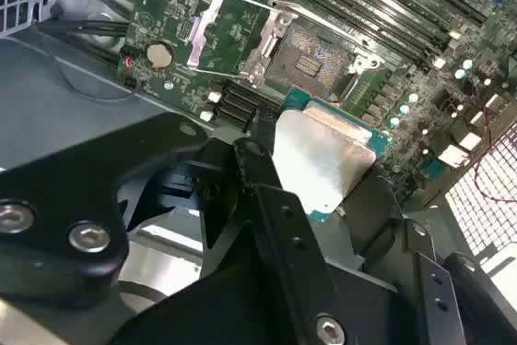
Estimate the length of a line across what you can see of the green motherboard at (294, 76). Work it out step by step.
True span ~ 33.0 cm
Opposite edges: (121, 76), (507, 76)
Apparent span = 507 - 121 = 386 px
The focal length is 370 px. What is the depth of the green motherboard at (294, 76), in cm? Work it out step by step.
Distance from the camera = focal length * true span / apparent span = 370 * 33.0 / 386 = 31.6 cm
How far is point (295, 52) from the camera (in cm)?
29.7
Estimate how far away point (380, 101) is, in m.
0.32
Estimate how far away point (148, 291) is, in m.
0.36
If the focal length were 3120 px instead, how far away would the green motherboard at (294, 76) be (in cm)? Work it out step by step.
Distance from the camera = focal length * true span / apparent span = 3120 * 33.0 / 386 = 266.7 cm
